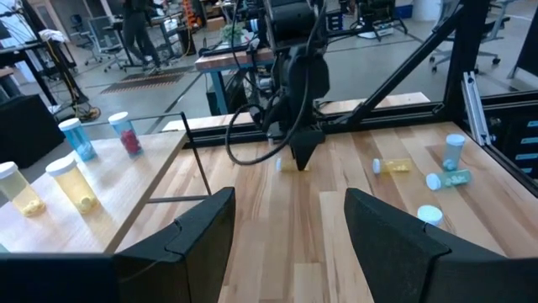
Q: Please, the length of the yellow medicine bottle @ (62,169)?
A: 6.4 cm.
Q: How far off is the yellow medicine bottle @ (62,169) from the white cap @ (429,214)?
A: 41.2 cm.
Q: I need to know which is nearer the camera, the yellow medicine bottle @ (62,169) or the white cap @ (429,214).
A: The yellow medicine bottle.
